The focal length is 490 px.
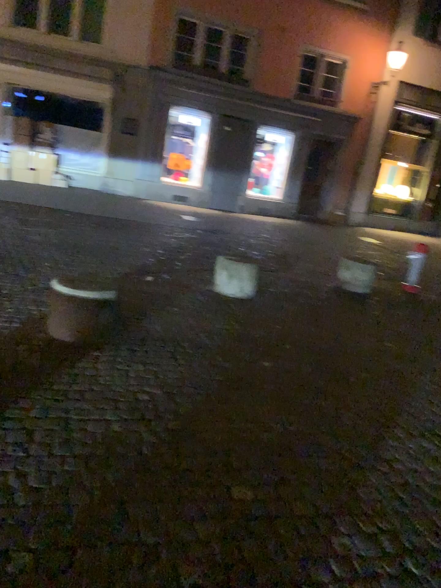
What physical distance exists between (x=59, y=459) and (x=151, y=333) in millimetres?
1736

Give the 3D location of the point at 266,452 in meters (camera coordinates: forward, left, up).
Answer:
(2.42, -0.23, -0.82)

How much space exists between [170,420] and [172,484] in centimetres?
52

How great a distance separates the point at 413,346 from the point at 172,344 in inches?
94.2

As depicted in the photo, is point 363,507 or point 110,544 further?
point 363,507

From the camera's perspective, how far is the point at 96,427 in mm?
2396

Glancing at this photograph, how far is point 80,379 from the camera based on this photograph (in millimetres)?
2873

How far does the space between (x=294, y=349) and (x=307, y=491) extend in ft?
6.21

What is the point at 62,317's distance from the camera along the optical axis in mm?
3354

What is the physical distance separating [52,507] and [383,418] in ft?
6.65

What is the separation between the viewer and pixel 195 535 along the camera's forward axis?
5.92 feet

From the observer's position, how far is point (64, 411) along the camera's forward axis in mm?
2498

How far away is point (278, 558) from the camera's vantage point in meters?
1.77

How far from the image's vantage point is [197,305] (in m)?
4.69

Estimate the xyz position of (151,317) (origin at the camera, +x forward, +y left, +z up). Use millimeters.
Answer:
(4156, 581, -251)

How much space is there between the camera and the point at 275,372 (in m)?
3.46

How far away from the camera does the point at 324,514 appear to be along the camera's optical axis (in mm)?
2021

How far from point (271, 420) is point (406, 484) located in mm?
761

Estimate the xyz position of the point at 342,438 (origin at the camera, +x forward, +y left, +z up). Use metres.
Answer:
(2.68, -0.68, -0.83)

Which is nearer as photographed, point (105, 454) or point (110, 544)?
point (110, 544)
